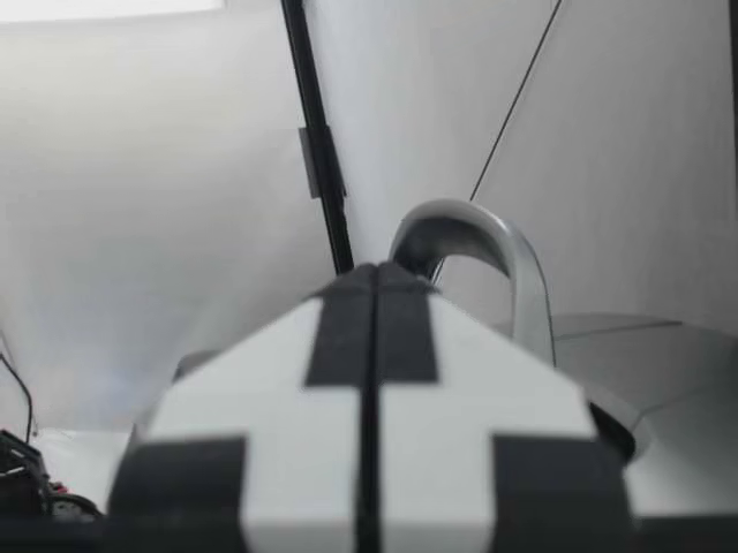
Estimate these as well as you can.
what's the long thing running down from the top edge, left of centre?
It's a thin black pole or bar.
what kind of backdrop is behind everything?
Plain pale grey and white wall-like panels or sheets.
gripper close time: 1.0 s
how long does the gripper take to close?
It takes 1.0 s to close.
Tell me how far into the scene point (540, 221) sits, measured from the camera. Tell me briefly.
About 50.7 centimeters.
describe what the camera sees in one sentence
Black and white gripper fingers point forward next to a curved silver handle-like piece, with a dark pole and pale grey panels behind them.
